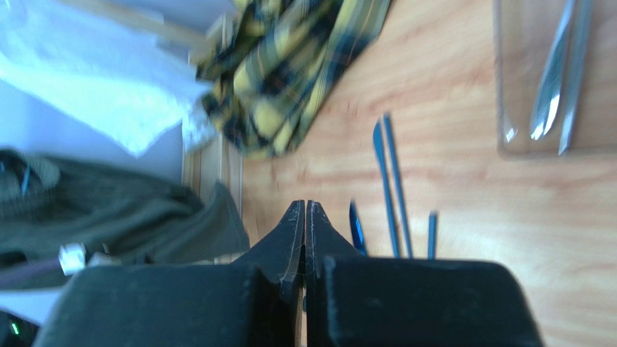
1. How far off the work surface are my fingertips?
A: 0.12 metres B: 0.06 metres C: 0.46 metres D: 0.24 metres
D
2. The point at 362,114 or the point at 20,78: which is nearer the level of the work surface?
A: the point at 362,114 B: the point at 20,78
A
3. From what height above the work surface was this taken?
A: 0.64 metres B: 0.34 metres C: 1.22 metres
B
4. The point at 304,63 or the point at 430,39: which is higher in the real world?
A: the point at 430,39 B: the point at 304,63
B
